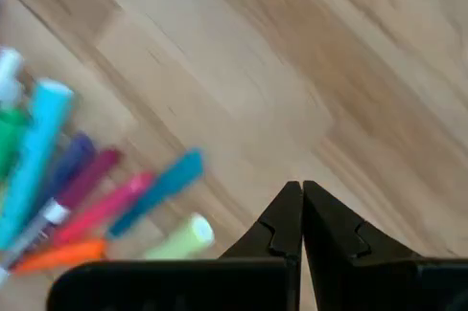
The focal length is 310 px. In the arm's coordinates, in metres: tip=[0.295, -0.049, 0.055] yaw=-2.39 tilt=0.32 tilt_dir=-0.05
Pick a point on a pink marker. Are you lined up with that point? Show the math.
Pink marker: pixel (111, 206)
Spot straight below the gripper: (320, 158)
Offset right in the image ≈ -0.130 m
Offset up in the image ≈ -0.035 m
Image right, in the arm's axes = (cos(yaw), sin(yaw)) = (cos(-2.39), sin(-2.39)) = (-0.731, -0.683)
Image up, in the arm's axes = (-sin(yaw), cos(yaw)) = (0.683, -0.731)
Move = offset right × image right + offset up × image up = -0.130 × (-0.731, -0.683) + (-0.035) × (0.683, -0.731) = (0.071, 0.114) m
New position = tip + move = (0.295, -0.049) + (0.071, 0.114) = (0.366, 0.065) m
Distance to move = √(0.071² + 0.114²) = 0.134 m
Lined up (within 0.02 m)? 0.134 ≥ 0.02, so no
